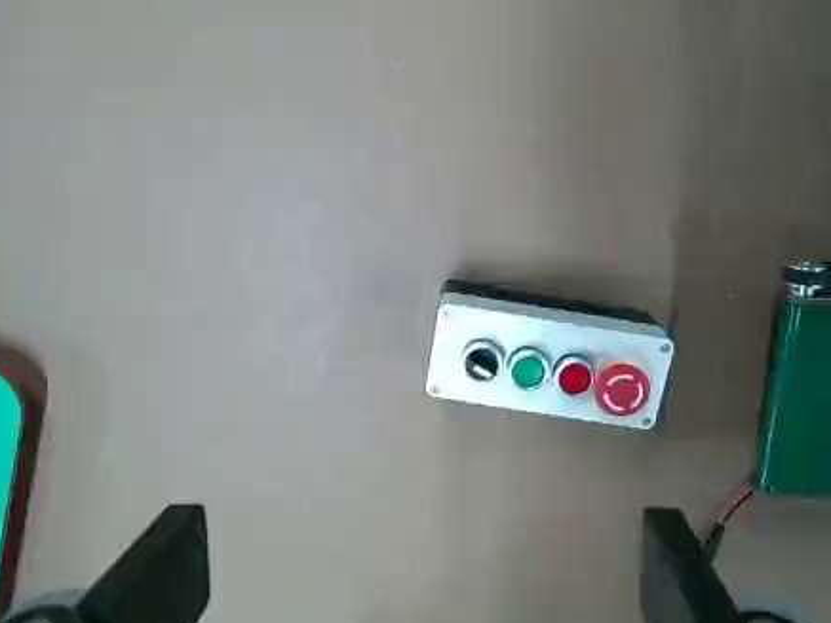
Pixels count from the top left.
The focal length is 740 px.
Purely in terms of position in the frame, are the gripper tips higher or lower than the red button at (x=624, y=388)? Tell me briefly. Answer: The gripper tips are lower in the frame.
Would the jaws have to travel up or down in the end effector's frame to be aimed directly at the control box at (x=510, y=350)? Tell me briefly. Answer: It's down in the gripper's frame.
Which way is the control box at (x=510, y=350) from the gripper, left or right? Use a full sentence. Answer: Measured against the claw, the control box at (x=510, y=350) lies right.
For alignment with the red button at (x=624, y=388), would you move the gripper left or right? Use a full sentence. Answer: With respect to the fingers, the red button at (x=624, y=388) is located on the right.
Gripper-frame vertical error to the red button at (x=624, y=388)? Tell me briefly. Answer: Move 2.7 inches down.
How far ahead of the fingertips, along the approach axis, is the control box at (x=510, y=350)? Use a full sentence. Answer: In the pointing direction, the distance still to close between the jaws and the control box at (x=510, y=350) is 14.4 inches.
